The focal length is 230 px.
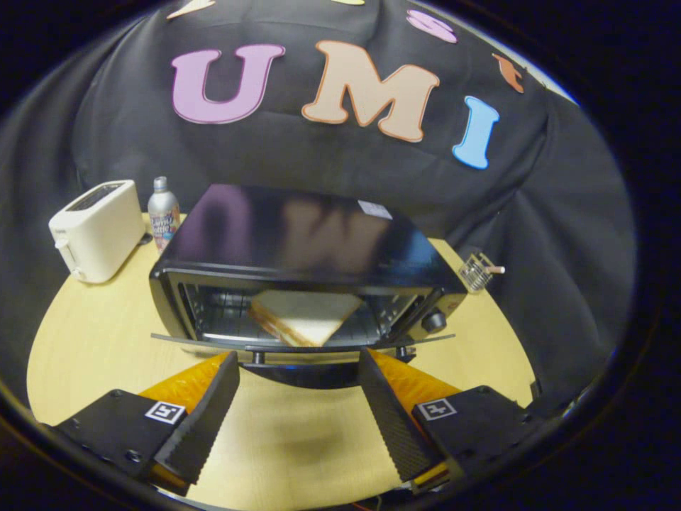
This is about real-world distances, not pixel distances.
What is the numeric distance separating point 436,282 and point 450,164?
0.59 metres

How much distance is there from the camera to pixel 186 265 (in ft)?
0.51

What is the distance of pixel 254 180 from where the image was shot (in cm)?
56.7

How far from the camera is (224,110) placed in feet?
1.35

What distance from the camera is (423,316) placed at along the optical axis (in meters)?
0.26

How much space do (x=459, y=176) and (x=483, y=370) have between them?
0.65 m

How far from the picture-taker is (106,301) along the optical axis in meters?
0.24

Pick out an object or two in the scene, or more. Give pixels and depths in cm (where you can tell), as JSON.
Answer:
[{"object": "lowered door", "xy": [307, 357]}, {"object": "toaster oven", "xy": [304, 284], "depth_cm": 18.7}, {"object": "small wire basket", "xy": [477, 271]}]

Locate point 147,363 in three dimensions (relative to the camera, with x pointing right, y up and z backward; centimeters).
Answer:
(-26.3, -17.5, -20.5)

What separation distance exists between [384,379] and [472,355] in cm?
42.5

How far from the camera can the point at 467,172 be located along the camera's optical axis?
0.65m

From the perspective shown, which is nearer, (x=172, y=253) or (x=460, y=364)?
(x=172, y=253)

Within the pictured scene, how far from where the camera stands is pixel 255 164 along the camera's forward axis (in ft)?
1.77

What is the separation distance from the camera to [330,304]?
0.29 m

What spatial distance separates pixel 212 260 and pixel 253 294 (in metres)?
0.16

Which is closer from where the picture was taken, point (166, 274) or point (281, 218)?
point (166, 274)

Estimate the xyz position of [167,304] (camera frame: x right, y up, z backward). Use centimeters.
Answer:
(-15.5, -5.1, -16.3)

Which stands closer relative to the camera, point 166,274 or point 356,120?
point 166,274
